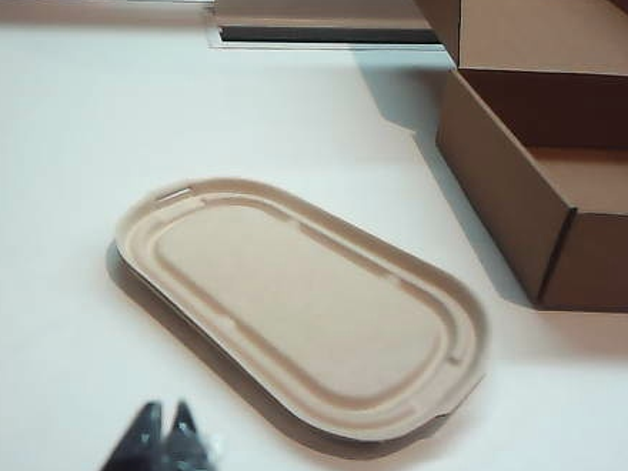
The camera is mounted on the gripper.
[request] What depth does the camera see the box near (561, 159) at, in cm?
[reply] 48.6
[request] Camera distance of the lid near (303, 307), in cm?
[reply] 32.4
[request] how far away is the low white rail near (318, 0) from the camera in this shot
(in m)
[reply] 0.748
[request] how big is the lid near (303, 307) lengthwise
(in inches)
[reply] 7.7
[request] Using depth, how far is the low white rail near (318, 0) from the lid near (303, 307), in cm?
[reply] 50.4
